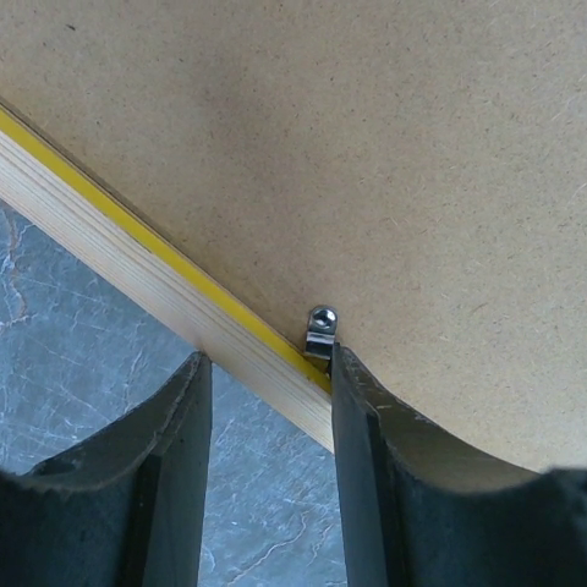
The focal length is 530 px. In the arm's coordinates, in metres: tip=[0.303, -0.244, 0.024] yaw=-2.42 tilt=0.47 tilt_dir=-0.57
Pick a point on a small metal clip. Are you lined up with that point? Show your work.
Small metal clip: pixel (319, 339)
Spot straight below the gripper: (274, 356)
Offset right in the image ≈ 0.012 m
Offset up in the image ≈ 0.003 m
Image right, in the arm's axes = (cos(yaw), sin(yaw)) = (cos(-2.42), sin(-2.42)) = (-0.751, -0.661)
Image up, in the arm's axes = (-sin(yaw), cos(yaw)) = (0.661, -0.751)
Move = offset right × image right + offset up × image up = 0.012 × (-0.751, -0.661) + 0.003 × (0.661, -0.751) = (-0.007, -0.010) m
Target = tip + move = (0.303, -0.244) + (-0.007, -0.010) = (0.296, -0.254) m
Length of the move = √((-0.007)² + (-0.010)²) = 0.012 m
Lined up (within 0.02 m)? 0.012 < 0.02, so yes
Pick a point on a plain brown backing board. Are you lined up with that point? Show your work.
Plain brown backing board: pixel (489, 171)
Spot straight below the gripper: (274, 356)
Offset right in the image ≈ 0.053 m
Offset up in the image ≈ 0.052 m
Image right, in the arm's axes = (cos(yaw), sin(yaw)) = (cos(-2.42), sin(-2.42)) = (-0.751, -0.661)
Image up, in the arm's axes = (-sin(yaw), cos(yaw)) = (0.661, -0.751)
Move = offset right × image right + offset up × image up = 0.053 × (-0.751, -0.661) + 0.052 × (0.661, -0.751) = (-0.005, -0.074) m
Target = tip + move = (0.303, -0.244) + (-0.005, -0.074) = (0.298, -0.318) m
Length of the move = √((-0.005)² + (-0.074)²) = 0.074 m
Lined up (within 0.02 m)? 0.074 ≥ 0.02, so no
